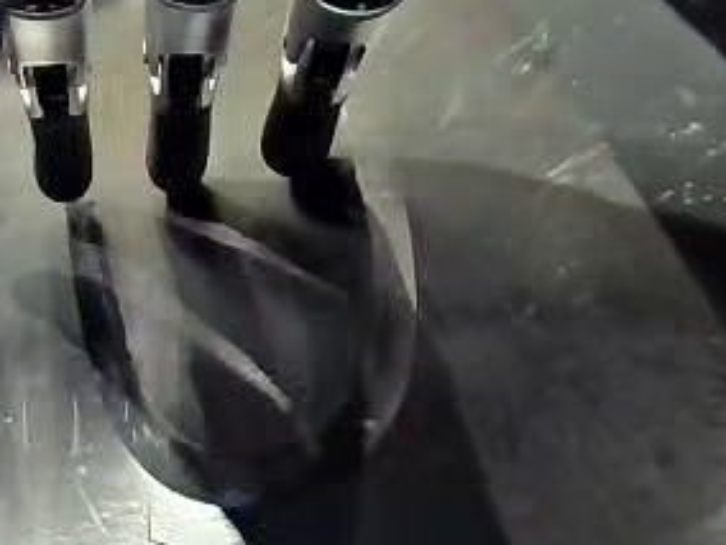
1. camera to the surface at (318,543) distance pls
approximately 0.134 m
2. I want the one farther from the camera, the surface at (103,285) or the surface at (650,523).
the surface at (103,285)
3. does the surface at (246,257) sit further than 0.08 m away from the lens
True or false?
true
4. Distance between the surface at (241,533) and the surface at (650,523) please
approximately 0.062 m
